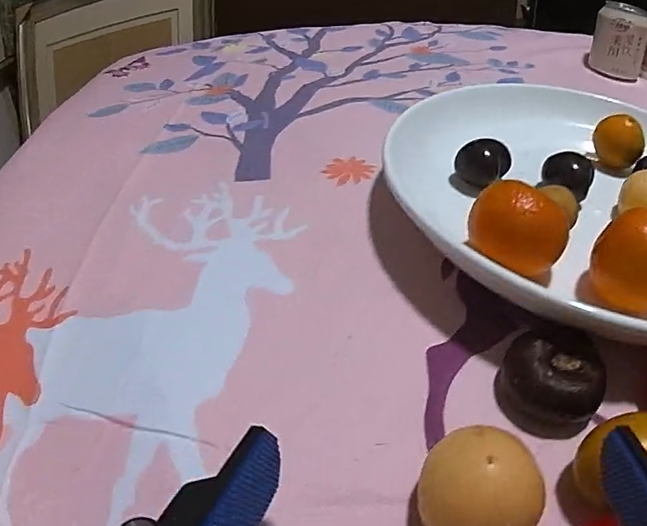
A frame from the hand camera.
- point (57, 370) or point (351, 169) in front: point (57, 370)
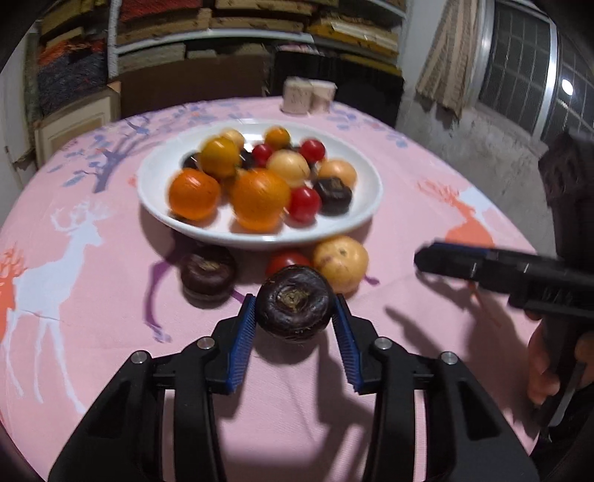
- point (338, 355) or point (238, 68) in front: point (338, 355)
